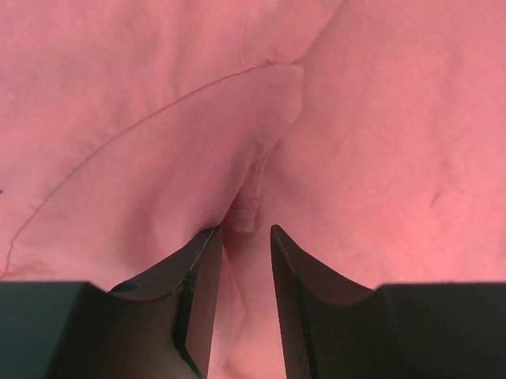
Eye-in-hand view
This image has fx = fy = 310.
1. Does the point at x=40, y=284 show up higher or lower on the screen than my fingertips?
Lower.
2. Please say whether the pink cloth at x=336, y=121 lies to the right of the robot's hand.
Yes.
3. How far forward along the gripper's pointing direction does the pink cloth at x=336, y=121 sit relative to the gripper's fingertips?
1.3 in.
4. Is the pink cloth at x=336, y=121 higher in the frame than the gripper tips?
Yes.
